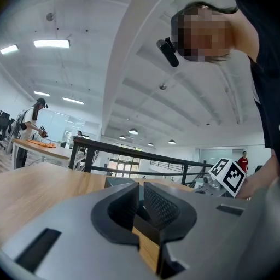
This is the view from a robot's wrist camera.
The camera is separated from the surface at x=102, y=177 by 0.56 metres.
The camera is separated from the surface at x=76, y=80 by 2.91 metres.
The camera is separated from the surface at x=137, y=85 by 3.14 metres.
The camera is separated from the surface at x=179, y=80 by 2.27 metres.
The camera is separated from the surface at x=211, y=191 by 0.15 metres.
The camera is separated from the surface at x=192, y=93 by 2.58 metres.
